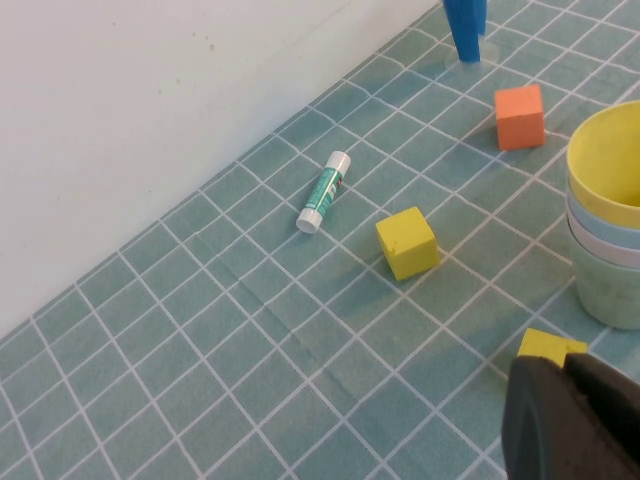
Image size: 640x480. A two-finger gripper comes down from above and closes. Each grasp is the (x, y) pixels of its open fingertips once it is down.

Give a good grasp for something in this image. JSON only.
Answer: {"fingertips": [[300, 191], [357, 201]]}

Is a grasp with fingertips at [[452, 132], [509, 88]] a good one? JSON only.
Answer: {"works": false, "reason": "misses"}

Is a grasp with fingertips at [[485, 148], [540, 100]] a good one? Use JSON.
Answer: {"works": true}

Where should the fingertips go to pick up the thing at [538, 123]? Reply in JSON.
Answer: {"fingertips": [[484, 130], [556, 121]]}

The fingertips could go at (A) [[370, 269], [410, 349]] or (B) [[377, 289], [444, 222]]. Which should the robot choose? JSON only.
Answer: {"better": "B", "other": "slips"}

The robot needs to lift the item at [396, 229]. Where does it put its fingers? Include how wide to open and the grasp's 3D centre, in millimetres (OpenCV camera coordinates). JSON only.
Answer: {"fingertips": [[375, 269], [445, 238]], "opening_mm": 58, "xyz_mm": [68, 7, 467]}

